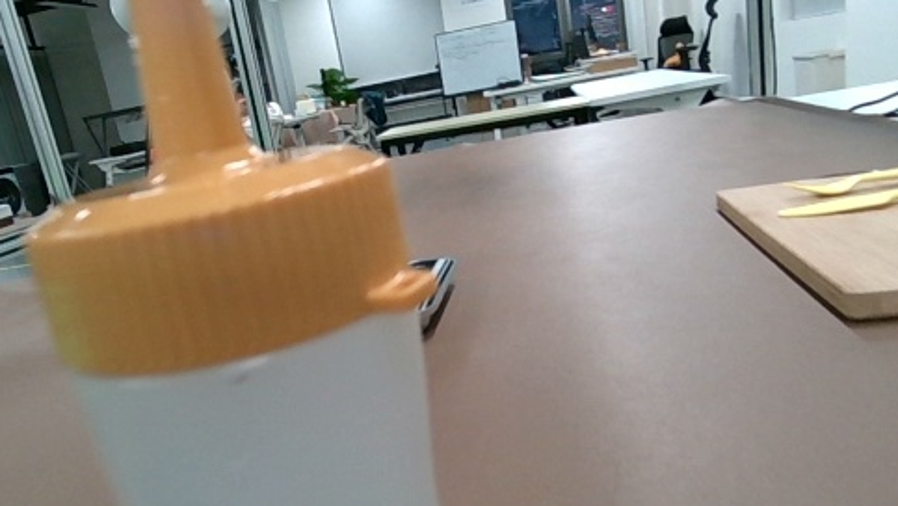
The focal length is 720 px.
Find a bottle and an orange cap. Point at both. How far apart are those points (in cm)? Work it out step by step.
Bottle: pixel (231, 300), depth ≈ 8.2 cm
Orange cap: pixel (244, 253), depth ≈ 8.1 cm
Gap across the image ≈ 0.5 cm
Depth gap = 8.2 - 8.1 = 0.1 cm
Total distance = sqrt(gap across the image^2 + depth gap^2) = sqrt(0.5^2 + 0.1^2) = 0.5 cm
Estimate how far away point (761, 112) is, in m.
1.335
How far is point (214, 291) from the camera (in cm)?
8.1
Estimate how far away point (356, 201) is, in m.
0.088
